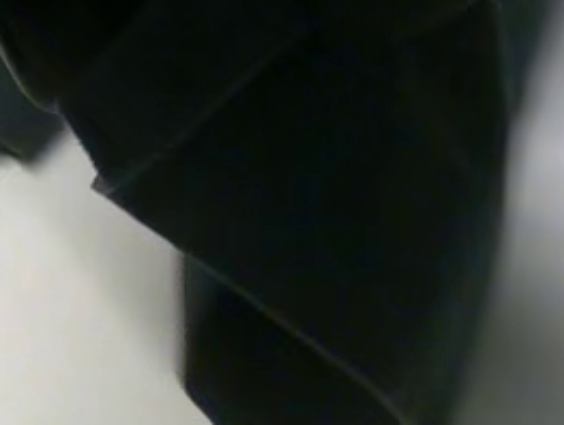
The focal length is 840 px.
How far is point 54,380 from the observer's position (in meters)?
0.246

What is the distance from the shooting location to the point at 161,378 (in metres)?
0.233

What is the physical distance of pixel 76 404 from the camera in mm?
241

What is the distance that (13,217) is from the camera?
277mm

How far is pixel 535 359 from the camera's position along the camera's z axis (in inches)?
7.99

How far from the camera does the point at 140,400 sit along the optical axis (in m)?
0.233

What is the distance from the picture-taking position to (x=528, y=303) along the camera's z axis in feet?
0.680

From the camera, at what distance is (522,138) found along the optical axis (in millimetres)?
221
